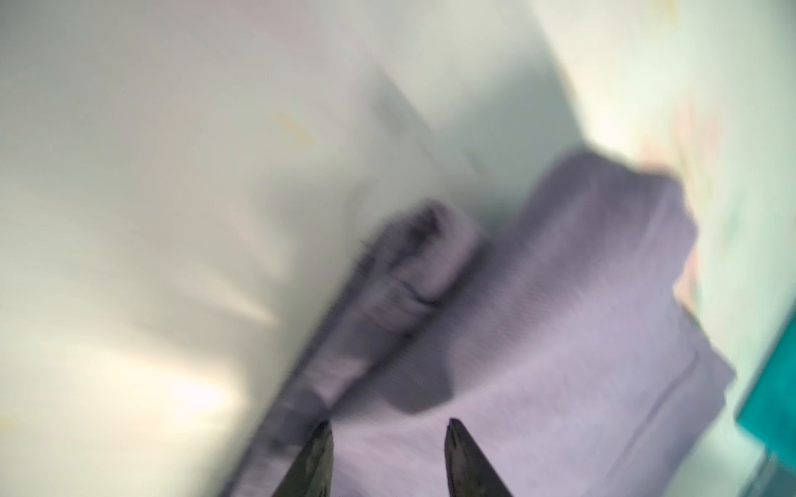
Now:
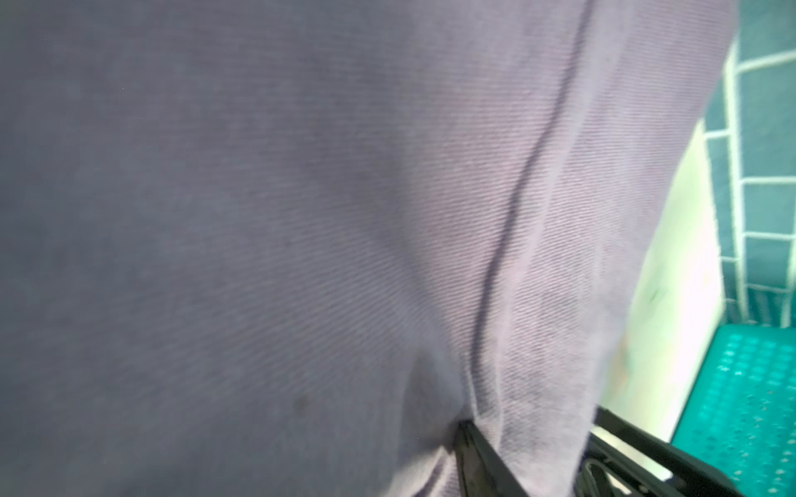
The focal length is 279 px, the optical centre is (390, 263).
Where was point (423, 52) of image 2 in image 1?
out of view
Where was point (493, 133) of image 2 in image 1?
out of view
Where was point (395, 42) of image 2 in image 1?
out of view
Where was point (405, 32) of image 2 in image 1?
out of view
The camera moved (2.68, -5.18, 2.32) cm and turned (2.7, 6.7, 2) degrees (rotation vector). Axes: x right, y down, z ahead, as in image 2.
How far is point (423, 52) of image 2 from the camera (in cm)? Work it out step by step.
Same point in image 1: out of view, so can't triangulate
Depth by eye ≈ 6.1 cm
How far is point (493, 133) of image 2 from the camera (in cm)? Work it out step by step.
Same point in image 1: out of view, so can't triangulate
Depth by eye ≈ 6.9 cm
